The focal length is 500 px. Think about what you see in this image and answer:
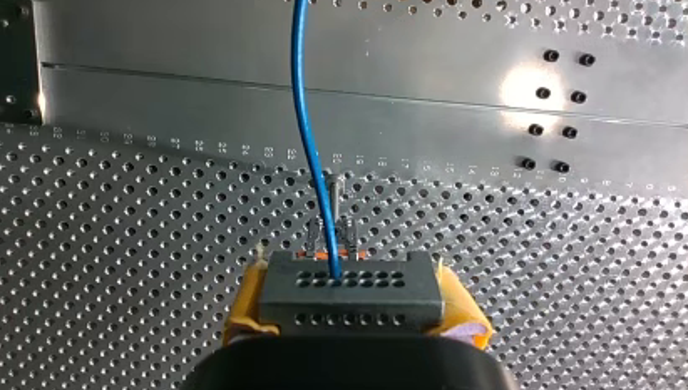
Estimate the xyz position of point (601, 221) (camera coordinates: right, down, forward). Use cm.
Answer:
(23.4, 2.4, 46.0)

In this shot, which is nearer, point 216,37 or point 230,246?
point 216,37

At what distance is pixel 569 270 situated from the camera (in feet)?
1.552

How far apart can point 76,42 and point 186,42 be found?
8.9 centimetres

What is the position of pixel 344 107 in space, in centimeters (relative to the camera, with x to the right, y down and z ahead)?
(0.0, -7.4, 42.9)

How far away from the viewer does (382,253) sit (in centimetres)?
46.7

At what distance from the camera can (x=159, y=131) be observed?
0.433 meters

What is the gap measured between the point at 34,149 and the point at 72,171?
3.5 cm

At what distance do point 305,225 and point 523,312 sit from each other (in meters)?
0.228

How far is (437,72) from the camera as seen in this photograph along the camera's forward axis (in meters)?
0.422

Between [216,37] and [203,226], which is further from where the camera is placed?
[203,226]

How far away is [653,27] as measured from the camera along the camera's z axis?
16.31 inches

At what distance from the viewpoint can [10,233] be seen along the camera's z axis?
456mm

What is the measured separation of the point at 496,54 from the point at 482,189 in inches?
4.54

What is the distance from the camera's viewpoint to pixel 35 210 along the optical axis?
45.0cm

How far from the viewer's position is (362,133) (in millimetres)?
435

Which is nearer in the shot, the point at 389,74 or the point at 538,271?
the point at 389,74

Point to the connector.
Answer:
(352, 288)
